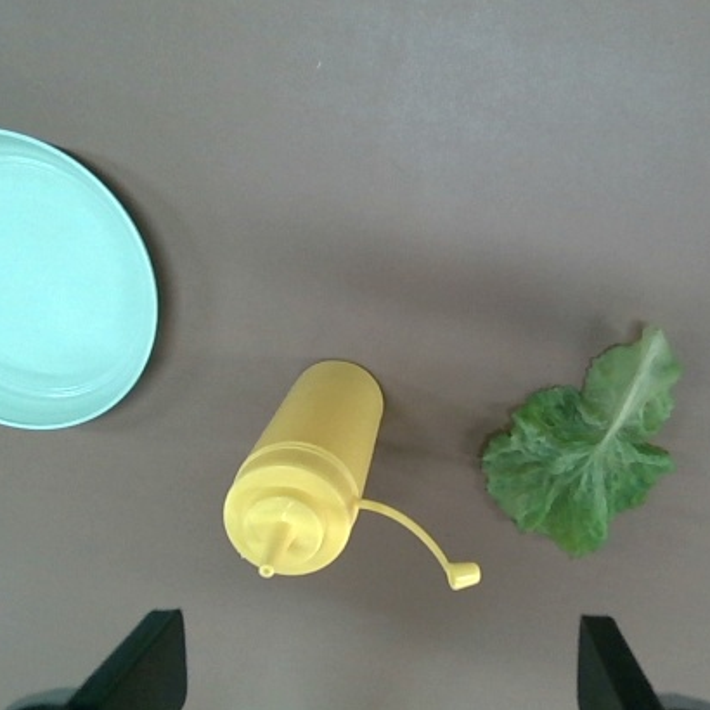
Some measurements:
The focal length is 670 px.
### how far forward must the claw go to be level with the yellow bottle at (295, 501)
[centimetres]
14.6 cm

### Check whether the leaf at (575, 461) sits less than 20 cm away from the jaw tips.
nope

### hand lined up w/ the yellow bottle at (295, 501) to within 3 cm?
nope

